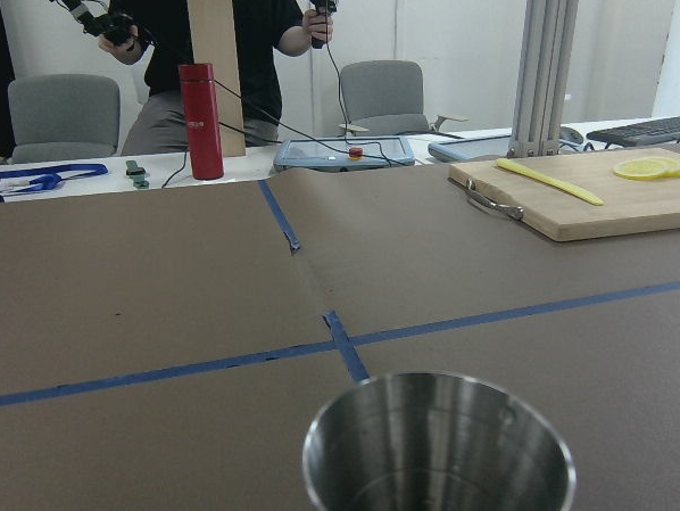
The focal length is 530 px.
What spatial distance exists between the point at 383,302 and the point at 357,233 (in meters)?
0.14

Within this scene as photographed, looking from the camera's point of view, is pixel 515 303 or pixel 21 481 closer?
pixel 21 481

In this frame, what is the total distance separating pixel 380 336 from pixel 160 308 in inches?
6.40

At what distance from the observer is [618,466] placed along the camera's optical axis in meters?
0.24

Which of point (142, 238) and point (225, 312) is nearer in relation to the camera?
point (225, 312)

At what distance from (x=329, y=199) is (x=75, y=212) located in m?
0.28

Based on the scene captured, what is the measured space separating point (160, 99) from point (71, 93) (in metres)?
0.57

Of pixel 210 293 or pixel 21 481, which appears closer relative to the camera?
pixel 21 481

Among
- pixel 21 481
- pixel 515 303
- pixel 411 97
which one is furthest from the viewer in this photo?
pixel 411 97

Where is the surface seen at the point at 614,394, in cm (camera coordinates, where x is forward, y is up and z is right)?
(28.8, -7.6, 15.0)

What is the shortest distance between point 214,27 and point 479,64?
195.1 centimetres

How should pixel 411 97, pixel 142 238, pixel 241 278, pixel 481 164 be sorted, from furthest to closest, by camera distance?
pixel 411 97 > pixel 481 164 > pixel 142 238 > pixel 241 278

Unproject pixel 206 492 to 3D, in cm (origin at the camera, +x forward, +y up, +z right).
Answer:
(23.4, -10.4, -5.9)

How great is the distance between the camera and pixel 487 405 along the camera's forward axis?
0.11 meters

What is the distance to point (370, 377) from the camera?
308mm

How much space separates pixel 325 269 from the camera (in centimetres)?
44.2

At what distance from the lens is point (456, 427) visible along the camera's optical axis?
0.12 metres

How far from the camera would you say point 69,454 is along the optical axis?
25.7 centimetres

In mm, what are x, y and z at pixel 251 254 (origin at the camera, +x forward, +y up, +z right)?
(475, 1, -79)

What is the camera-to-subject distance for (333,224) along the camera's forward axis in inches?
21.14

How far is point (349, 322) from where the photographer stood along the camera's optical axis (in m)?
0.36

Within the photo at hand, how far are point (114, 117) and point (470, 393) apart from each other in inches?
83.30

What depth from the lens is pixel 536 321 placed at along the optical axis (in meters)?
0.36
